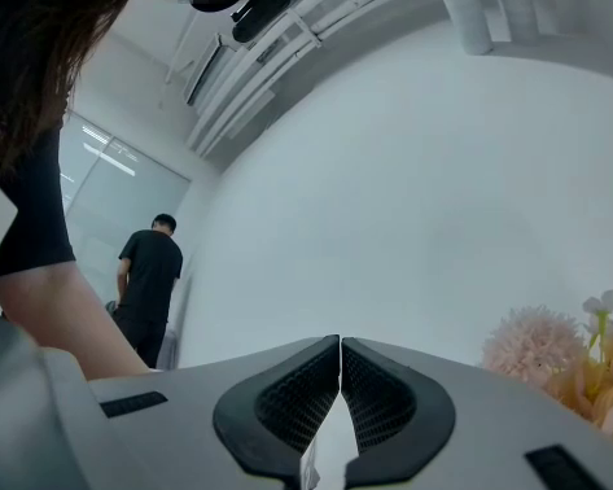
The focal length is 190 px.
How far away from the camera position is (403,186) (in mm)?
428

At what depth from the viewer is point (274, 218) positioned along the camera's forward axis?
835 mm

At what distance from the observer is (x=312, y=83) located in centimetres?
138.3

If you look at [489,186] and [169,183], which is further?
[169,183]

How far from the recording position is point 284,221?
76.0 cm

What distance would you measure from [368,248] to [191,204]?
7.418 ft

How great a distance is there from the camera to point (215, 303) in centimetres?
98.2

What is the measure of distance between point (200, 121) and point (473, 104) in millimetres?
2289

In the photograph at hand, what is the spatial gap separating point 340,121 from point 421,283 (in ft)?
2.550

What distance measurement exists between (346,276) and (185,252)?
2080mm

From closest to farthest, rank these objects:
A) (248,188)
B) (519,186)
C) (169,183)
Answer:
1. (519,186)
2. (248,188)
3. (169,183)

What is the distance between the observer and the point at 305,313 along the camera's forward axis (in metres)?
0.514

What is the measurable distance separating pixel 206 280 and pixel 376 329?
1152mm

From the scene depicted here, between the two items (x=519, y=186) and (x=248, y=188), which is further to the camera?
(x=248, y=188)

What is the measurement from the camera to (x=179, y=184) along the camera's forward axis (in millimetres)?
2052

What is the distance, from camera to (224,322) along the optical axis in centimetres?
84.2

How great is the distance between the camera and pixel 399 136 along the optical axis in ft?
1.612

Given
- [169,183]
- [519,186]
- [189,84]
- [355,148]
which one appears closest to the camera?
[519,186]

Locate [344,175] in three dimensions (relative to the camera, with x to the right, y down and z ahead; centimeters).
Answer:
(11.8, -22.7, 60.7)

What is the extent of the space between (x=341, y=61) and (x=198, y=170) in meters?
1.914

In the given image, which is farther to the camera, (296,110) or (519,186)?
(296,110)

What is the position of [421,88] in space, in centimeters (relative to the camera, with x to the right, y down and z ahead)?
(38.1, -55.4, 49.4)

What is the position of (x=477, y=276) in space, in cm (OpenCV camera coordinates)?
(28.7, 5.7, 25.4)
